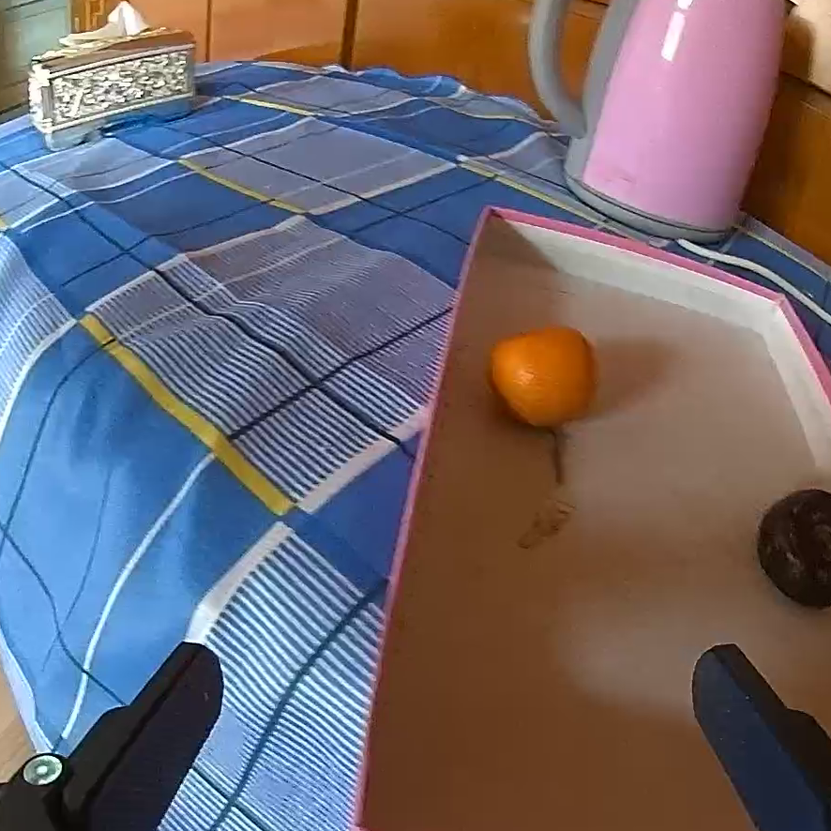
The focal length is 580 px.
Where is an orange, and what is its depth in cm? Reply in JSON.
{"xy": [546, 369], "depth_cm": 20.1}
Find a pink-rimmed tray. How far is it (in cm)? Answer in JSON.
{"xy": [536, 741], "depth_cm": 14.6}
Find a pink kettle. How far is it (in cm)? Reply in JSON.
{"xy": [682, 81], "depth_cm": 30.2}
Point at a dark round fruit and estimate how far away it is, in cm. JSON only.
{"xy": [807, 534], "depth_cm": 18.2}
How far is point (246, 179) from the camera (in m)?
0.364
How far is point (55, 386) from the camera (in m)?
0.213
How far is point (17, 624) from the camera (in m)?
0.211
